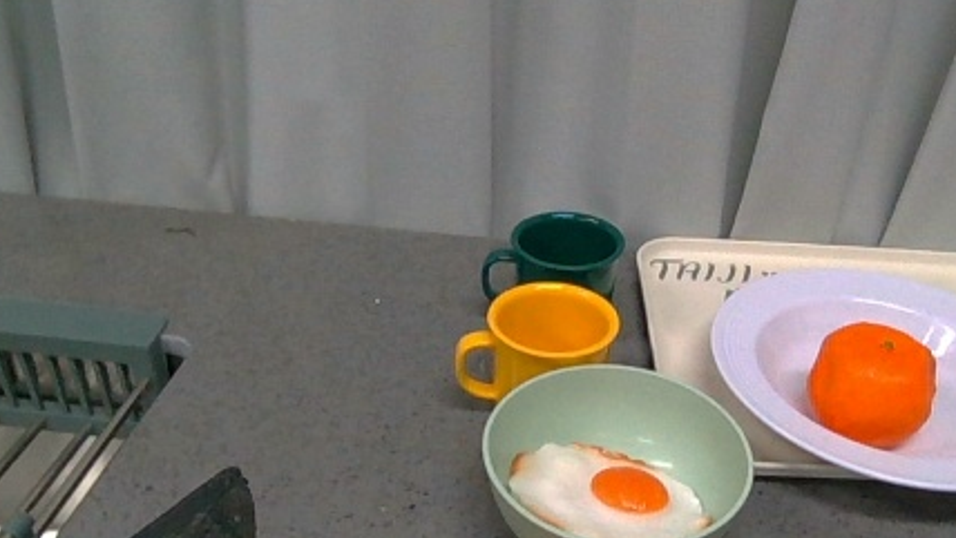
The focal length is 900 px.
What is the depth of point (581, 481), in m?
0.462
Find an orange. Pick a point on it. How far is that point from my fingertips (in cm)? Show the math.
Where the fingertips would meet: pixel (627, 500), depth ≈ 10.2 cm
Orange: pixel (874, 376), depth ≈ 51.0 cm
Forward = object depth - fingertip depth = 51.0 - 10.2 = 40.8 cm
Right of the fingertips ≈ 18.3 cm
Down from the fingertips ≈ 0.3 cm
Distance = √(forward² + right² + down²) = √(40.8² + 18.3² + 0.3²) = 44.7 cm
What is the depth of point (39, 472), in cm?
57.5
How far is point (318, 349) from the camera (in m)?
0.602
